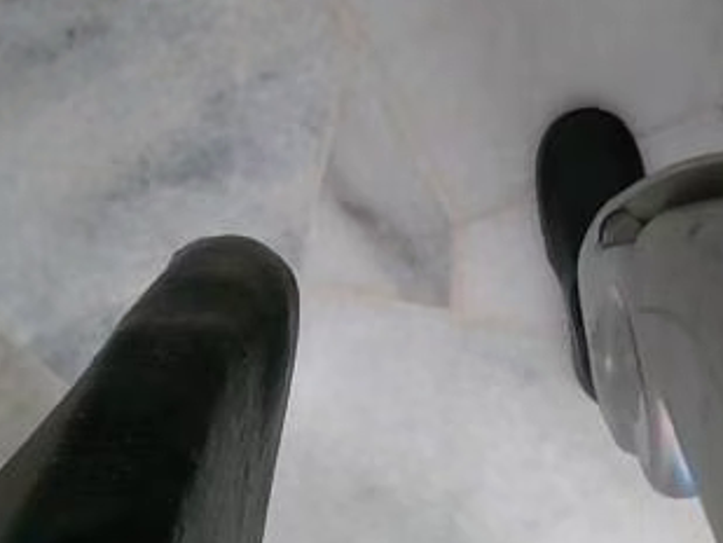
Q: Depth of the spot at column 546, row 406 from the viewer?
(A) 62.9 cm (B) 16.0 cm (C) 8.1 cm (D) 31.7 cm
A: A
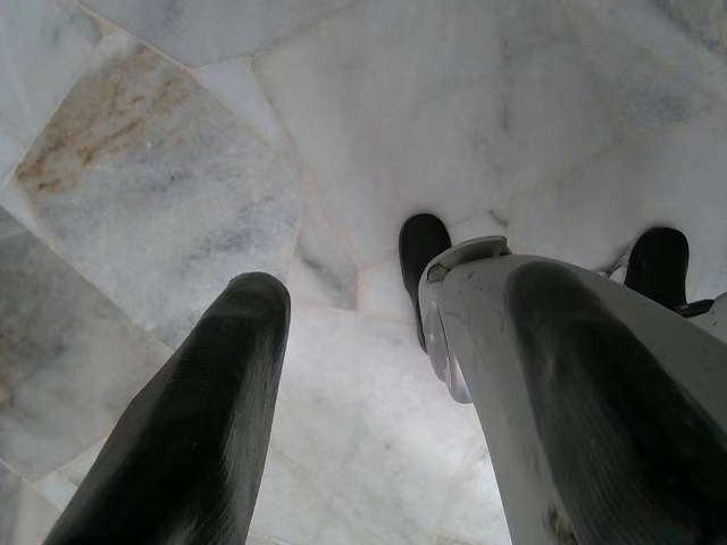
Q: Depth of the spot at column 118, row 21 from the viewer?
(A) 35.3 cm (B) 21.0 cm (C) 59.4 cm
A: C
